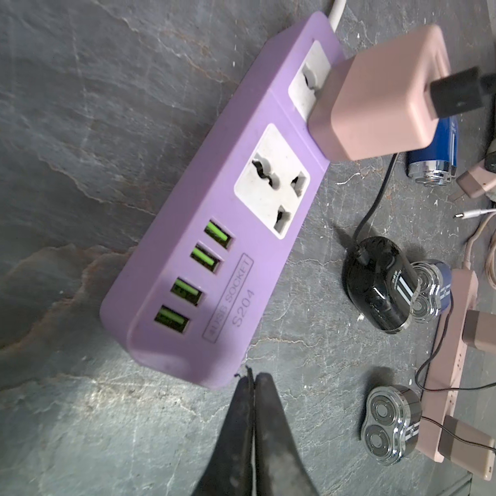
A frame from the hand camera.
The lateral offset of the purple plastic power strip located at column 199, row 354 from the gripper fingertips is 0.02m to the left.
In this camera frame, the fingers aim at the purple plastic power strip located at column 199, row 354 once they move up.
